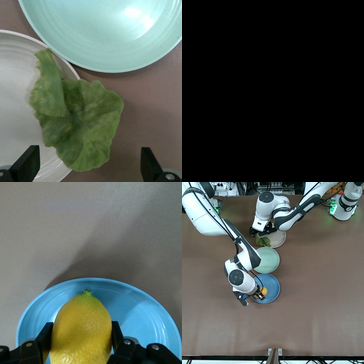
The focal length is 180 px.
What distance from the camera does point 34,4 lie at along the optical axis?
17.7 cm

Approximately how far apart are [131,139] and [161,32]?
0.144m

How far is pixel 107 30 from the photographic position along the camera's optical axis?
0.200m

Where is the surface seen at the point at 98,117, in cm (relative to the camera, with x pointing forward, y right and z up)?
(19.8, 0.8, -2.9)

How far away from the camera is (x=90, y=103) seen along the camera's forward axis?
0.196 meters

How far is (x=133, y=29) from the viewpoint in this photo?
0.661 ft

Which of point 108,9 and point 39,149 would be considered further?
point 108,9

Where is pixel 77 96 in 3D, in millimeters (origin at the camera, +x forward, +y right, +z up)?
(203, -15, -6)

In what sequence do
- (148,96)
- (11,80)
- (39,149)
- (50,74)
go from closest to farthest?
(39,149) < (50,74) < (11,80) < (148,96)

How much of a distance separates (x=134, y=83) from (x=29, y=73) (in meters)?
0.126

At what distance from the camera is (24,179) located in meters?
0.126

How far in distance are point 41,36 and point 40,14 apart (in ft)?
0.076

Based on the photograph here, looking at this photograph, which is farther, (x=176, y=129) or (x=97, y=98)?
(x=176, y=129)

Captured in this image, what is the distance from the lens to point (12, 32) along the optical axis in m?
0.179

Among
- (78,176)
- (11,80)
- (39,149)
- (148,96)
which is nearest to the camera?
(39,149)

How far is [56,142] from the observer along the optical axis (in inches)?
8.61

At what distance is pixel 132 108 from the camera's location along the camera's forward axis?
0.762 ft

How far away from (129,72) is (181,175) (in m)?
0.185

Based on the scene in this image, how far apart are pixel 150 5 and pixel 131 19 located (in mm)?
26

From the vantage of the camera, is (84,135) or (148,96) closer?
(84,135)

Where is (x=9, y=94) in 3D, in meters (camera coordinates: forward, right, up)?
(0.213, -0.094, -0.004)

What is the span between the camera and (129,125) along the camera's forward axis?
0.238m

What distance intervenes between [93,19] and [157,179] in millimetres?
165
